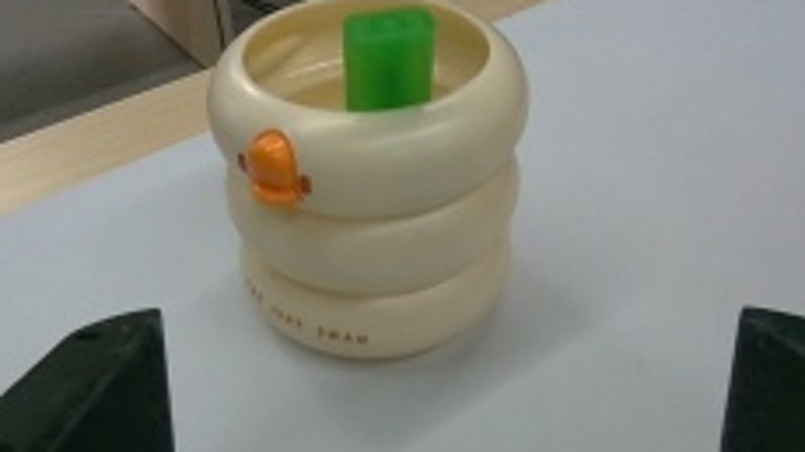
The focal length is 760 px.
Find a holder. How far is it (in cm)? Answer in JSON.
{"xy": [369, 201], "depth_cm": 22.2}
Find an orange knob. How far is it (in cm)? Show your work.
Position in the image: (271, 169)
Opposite edges: (258, 138), (290, 204)
Size in pixels = √((290 − 258)² + (204 − 138)²) = 73 px
Physical size ≈ 2.1 cm
Depth = focal length × physical size ÷ size in pixels = 760 × 2.1 ÷ 73 = 21.9 cm
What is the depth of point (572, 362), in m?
0.281
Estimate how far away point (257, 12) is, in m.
2.185
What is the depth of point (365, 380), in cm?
27.7
